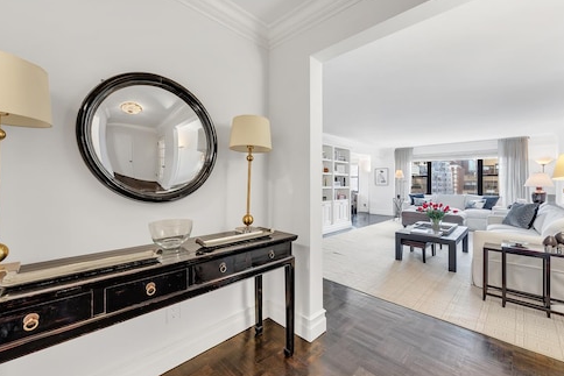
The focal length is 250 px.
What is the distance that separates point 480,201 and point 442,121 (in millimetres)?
3580

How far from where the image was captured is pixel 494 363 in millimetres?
1780

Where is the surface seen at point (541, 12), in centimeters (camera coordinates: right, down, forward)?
(201, -137, 199)

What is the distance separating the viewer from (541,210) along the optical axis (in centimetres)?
430

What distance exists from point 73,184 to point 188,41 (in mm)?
1236

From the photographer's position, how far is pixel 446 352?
6.20 ft

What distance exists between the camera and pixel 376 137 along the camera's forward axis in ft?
24.2

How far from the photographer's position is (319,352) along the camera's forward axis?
73.4 inches

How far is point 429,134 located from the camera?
22.5 feet

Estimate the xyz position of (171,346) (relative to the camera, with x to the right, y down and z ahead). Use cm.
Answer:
(-75, 107, 166)

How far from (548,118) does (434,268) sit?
4.37 m

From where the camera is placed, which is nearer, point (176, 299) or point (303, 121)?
point (176, 299)

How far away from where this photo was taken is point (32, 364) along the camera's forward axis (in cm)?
119

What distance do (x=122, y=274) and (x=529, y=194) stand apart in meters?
9.92

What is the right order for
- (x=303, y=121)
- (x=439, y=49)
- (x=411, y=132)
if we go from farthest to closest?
(x=411, y=132), (x=439, y=49), (x=303, y=121)

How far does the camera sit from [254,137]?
177 cm

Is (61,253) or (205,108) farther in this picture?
(205,108)

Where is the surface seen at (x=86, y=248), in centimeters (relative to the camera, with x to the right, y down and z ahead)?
(-110, 34, 135)

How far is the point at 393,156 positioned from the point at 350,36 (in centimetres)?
852

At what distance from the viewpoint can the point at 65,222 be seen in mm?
1287

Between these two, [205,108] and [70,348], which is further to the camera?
[205,108]

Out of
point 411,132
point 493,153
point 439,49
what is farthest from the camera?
point 493,153

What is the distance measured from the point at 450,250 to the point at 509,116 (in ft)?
11.6
